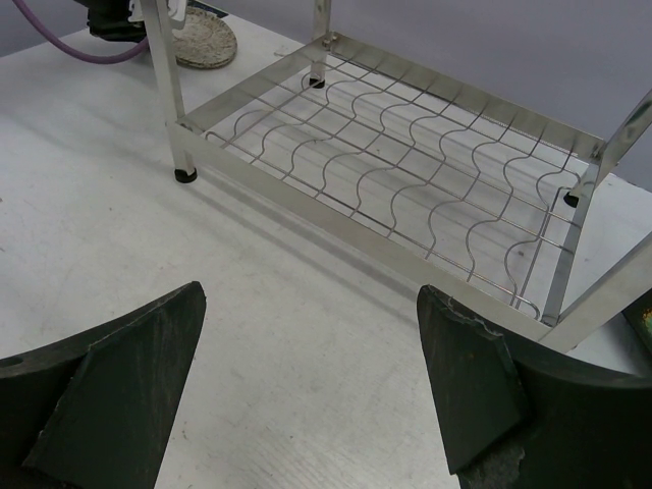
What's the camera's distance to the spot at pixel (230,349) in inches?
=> Around 12.6 inches
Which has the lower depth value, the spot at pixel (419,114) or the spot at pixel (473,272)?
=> The spot at pixel (473,272)
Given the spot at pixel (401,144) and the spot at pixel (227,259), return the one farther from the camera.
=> The spot at pixel (401,144)
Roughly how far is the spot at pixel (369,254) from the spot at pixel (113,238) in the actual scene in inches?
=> Around 9.5 inches
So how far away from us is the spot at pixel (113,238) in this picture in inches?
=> Around 14.7 inches
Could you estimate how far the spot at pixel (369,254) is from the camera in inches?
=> Around 12.9 inches
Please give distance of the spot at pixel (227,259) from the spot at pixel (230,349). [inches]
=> Around 3.6 inches
